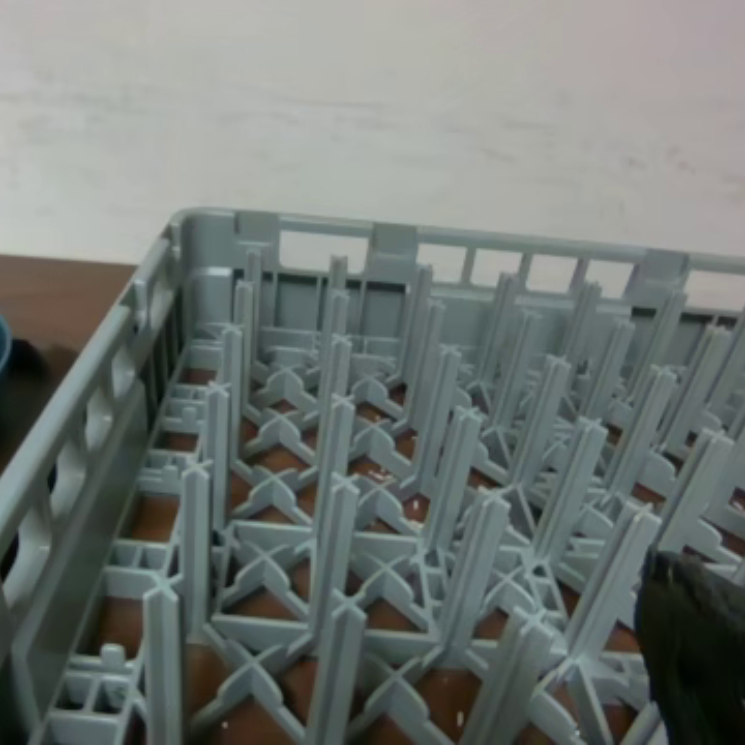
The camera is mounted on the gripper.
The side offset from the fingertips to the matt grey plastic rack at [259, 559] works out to 15 mm to the left.
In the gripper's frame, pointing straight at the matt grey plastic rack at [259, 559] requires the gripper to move down.
